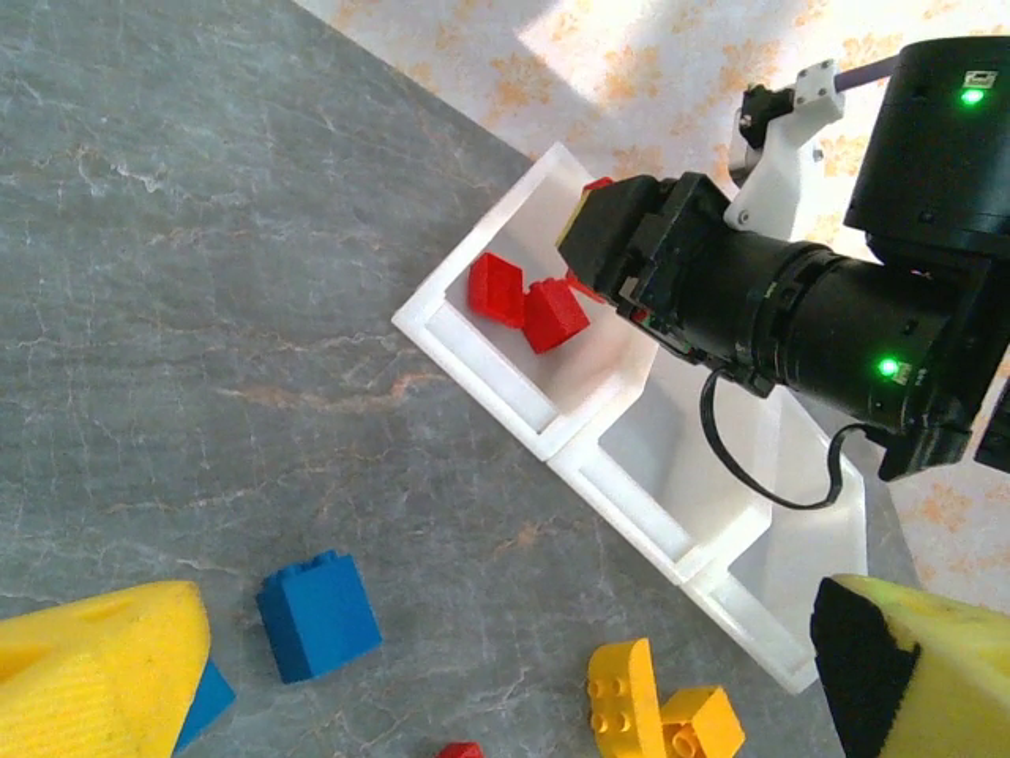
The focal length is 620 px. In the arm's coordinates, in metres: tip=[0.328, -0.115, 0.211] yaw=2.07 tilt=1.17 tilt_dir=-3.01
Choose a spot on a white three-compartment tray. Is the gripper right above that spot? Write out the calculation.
White three-compartment tray: pixel (482, 379)
Where the gripper would land: (163, 711)
Gap right in the picture ≈ 0.112 m
Gap up in the picture ≈ 0.168 m
Picture right, in the arm's axes = (cos(yaw), sin(yaw)) = (cos(2.07), sin(2.07)) = (-0.479, 0.878)
Picture up, in the arm's axes = (-sin(yaw), cos(yaw)) = (-0.878, -0.479)
Move = gap right · picture right + gap up · picture up = 0.112 · (-0.479, 0.878) + 0.168 · (-0.878, -0.479) = (-0.201, 0.018) m
Target = tip + move = (0.328, -0.115) + (-0.201, 0.018) = (0.127, -0.097) m
Distance to move = √((-0.201)² + 0.018²) = 0.202 m
Lined up (within 0.02 m)? 0.202 ≥ 0.02, so no
